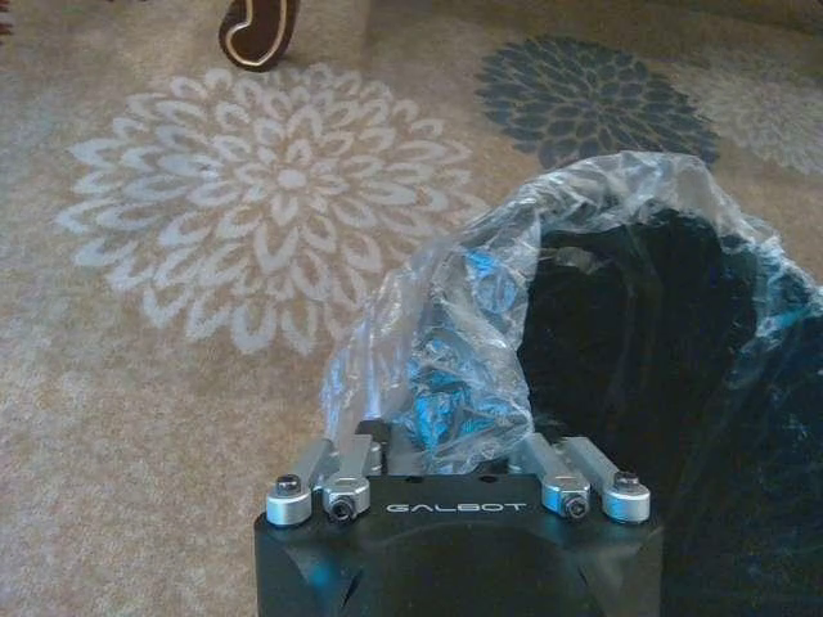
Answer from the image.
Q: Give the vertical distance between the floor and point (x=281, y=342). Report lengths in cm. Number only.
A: 0.0
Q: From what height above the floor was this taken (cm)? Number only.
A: 42.3
